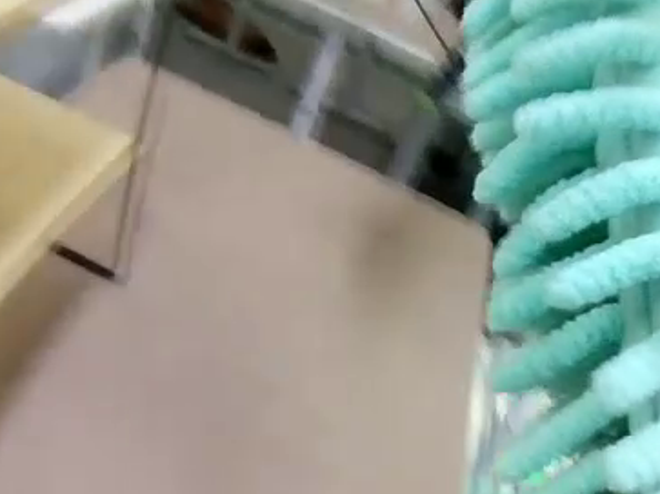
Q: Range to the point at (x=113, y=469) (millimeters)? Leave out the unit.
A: 557
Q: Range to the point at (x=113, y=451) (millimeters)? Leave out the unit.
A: 572
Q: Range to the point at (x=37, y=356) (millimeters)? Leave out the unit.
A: 610
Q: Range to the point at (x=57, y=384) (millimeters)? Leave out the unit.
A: 599
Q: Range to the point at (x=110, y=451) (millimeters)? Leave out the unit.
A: 571
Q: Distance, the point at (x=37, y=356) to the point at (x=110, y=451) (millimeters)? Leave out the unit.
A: 125
